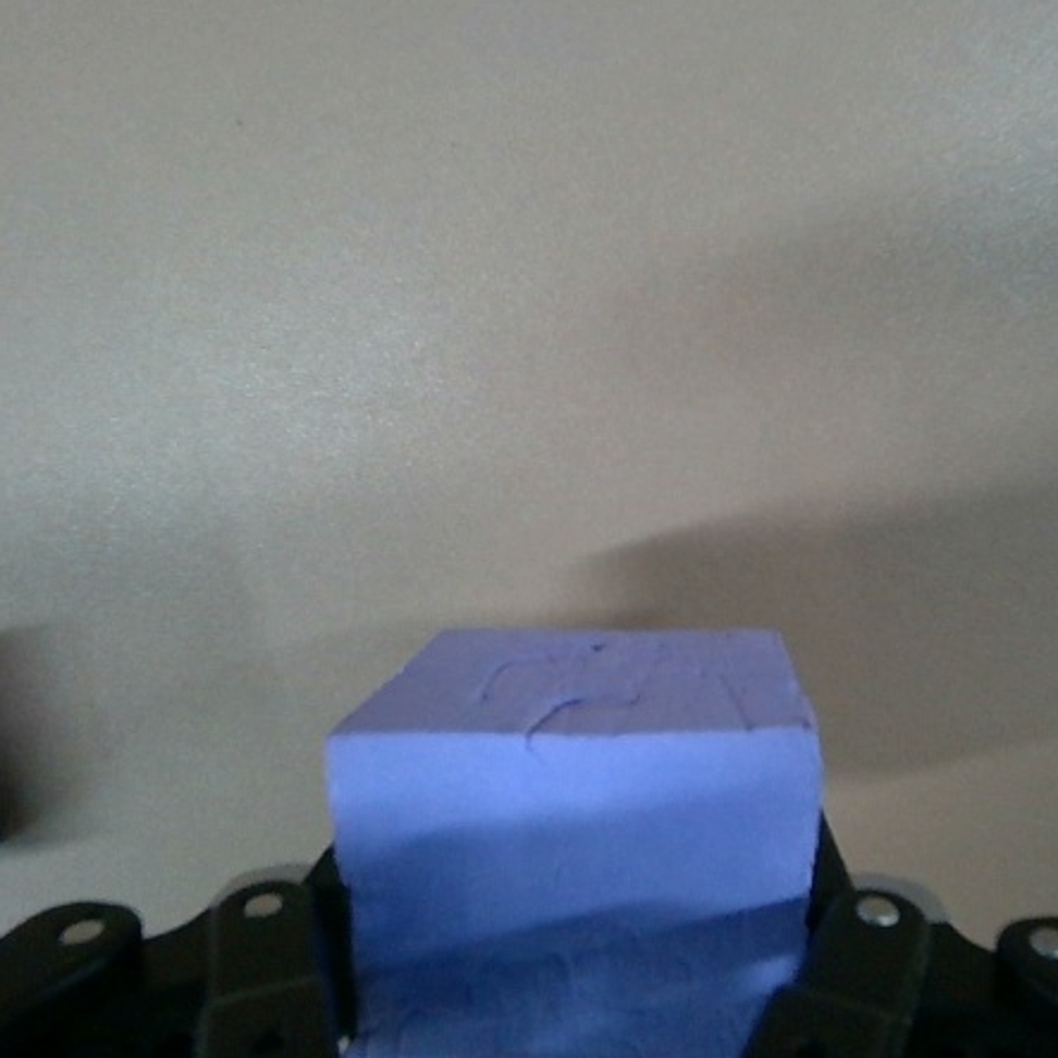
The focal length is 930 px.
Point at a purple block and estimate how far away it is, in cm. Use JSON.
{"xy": [576, 813], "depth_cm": 11.0}
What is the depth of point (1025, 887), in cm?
23.4
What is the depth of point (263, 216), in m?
0.211
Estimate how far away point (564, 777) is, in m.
0.110
